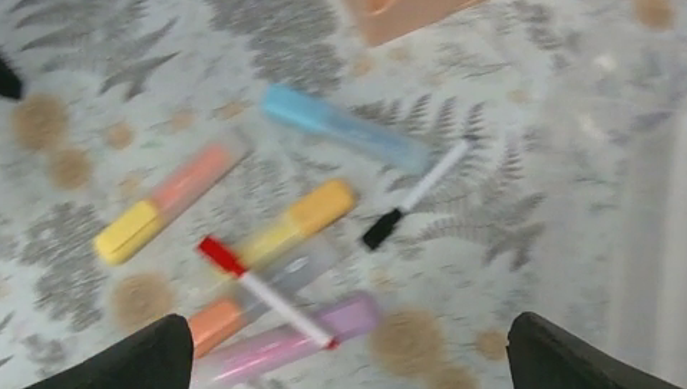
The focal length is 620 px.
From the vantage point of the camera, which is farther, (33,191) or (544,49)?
(544,49)

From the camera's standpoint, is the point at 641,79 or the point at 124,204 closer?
the point at 124,204

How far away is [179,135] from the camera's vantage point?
42.8cm

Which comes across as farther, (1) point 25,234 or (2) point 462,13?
(2) point 462,13

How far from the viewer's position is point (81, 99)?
435 millimetres

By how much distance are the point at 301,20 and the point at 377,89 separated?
0.075 meters

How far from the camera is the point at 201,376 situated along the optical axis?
372 millimetres

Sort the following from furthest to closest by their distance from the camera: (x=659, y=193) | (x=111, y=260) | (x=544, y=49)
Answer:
(x=544, y=49)
(x=659, y=193)
(x=111, y=260)

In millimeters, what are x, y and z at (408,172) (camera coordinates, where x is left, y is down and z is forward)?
(-43, -14, 415)

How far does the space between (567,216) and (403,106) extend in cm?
13.3

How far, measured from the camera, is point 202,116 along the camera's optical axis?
43.2 cm

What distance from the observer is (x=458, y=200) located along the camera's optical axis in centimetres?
41.7

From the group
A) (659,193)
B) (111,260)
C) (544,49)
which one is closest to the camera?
(111,260)

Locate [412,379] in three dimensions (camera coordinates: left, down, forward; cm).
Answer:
(-4.4, 11.7, 38.4)

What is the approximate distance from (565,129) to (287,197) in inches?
7.77

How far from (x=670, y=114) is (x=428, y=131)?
0.171 meters

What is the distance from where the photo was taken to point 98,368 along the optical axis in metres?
0.103

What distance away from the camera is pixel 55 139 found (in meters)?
0.427

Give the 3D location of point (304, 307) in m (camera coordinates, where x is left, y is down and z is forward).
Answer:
(0.025, 0.073, 0.396)

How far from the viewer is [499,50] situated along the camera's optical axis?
0.449 metres

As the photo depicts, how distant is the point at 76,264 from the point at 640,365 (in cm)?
37.1

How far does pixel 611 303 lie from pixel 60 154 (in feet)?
1.247

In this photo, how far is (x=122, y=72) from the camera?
44.1cm
